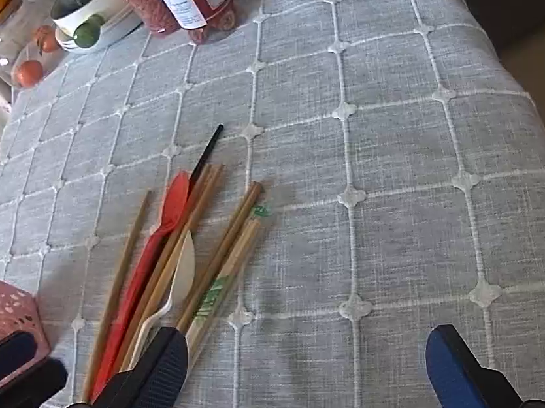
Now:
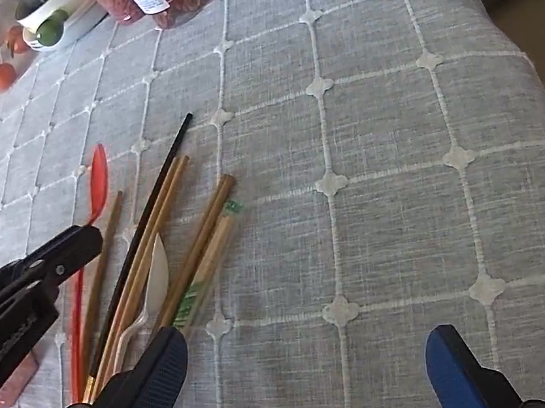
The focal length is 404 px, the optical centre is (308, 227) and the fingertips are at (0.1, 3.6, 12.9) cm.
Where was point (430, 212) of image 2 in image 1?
[438, 226]
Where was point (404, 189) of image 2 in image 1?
[416, 205]
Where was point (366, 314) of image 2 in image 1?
[378, 311]
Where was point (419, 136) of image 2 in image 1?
[431, 160]
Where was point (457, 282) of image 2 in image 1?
[459, 287]
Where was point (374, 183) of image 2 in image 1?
[389, 198]
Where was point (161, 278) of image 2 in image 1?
[188, 272]
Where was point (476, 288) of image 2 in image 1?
[476, 293]
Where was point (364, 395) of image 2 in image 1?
[372, 384]
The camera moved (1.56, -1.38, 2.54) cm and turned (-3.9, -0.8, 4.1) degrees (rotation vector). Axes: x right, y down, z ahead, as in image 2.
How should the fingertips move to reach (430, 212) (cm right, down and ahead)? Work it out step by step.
In image 1: (438, 226)
Lens distortion: small
Without the rotation = (438, 226) rotated by (3.9, 0.8, -4.1) degrees = (443, 189)
Shift in y = 189 - 212 = -23 px
Pixels from centre = 189 - 227 = -38 px
Depth = (focal length * move down - pixels from centre * move ahead) / shift = (404 * (-1.38) - (-38) * 2.54) / (-23) = (-557.52 - (-96.52)) / (-23) = -461 / (-23) = 20.0 cm
Right of the camera ≈ 6.3 cm
Down from the camera ≈ -0.8 cm
Offset = (right, down, depth) - fingertips = (6.3, -0.8, 20.0) - (0.1, 3.6, 12.9) = (6.2, -4.4, 7.1) cm
Would closing now pinch that exact spot? no
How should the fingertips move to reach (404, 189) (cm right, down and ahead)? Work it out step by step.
In image 1: (416, 205)
Lens distortion: small
Without the rotation = (416, 205) rotated by (3.9, 0.8, -4.1) degrees = (420, 169)
Shift in y = 169 - 189 = -20 px
Pixels from centre = 169 - 227 = -58 px
Depth = (focal length * move down - pixels from centre * move ahead) / shift = (404 * (-1.38) - (-58) * 2.54) / (-20) = (-557.52 - (-147.32)) / (-20) = -410.2 / (-20) = 20.5 cm
Right of the camera = (x - centre x) * depth / focal length = (404 - 308) * 20.5 / 404 = 4.9 cm
Down from the camera = (y - centre y) * depth / focal length = (189 - 227) * 20.5 / 404 = -1.9 cm
Offset = (right, down, depth) - fingertips = (4.9, -1.9, 20.5) - (0.1, 3.6, 12.9) = (4.8, -5.5, 7.6) cm
Would closing now pinch that exact spot? no
